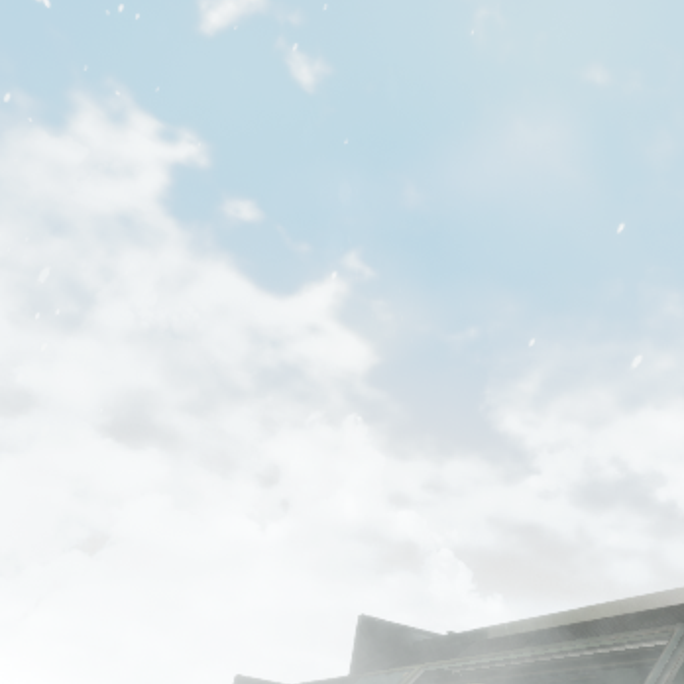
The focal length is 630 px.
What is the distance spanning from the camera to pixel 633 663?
583cm

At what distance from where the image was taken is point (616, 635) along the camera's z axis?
5101 millimetres

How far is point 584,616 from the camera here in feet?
26.2

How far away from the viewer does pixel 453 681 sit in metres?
8.00
